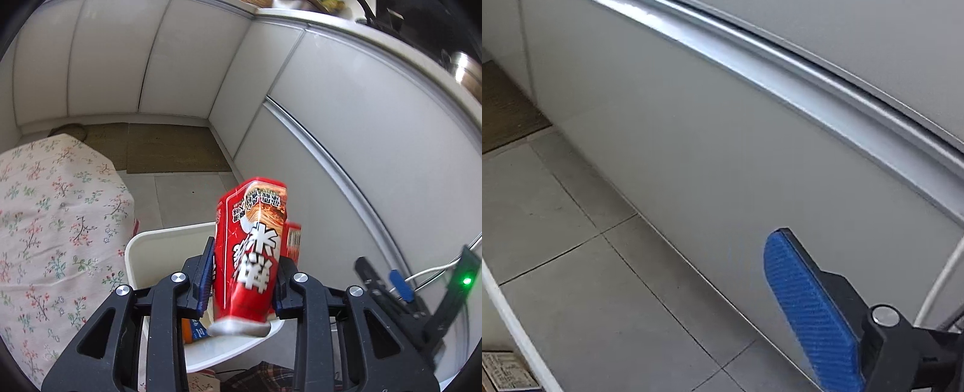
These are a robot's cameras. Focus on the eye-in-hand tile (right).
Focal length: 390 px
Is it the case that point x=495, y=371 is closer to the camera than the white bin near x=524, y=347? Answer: no
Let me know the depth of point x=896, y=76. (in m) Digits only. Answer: 0.211
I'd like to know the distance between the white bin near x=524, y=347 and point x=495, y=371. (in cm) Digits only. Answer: 21.3
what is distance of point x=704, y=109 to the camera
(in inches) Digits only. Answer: 13.5
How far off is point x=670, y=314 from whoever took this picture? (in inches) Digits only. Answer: 21.5
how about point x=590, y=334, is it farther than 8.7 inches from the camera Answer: yes
